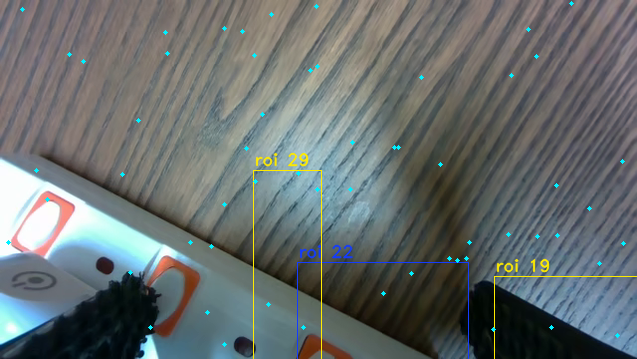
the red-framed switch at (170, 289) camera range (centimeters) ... 10.4
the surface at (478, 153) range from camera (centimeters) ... 10.5
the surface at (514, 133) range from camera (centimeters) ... 10.3
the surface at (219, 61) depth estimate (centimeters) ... 12.4
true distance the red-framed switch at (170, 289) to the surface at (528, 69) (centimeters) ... 13.4
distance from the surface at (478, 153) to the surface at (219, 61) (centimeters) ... 9.9
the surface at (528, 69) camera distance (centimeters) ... 10.1
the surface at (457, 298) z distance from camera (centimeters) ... 10.7
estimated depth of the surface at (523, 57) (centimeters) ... 10.1
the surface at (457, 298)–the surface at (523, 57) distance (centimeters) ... 8.1
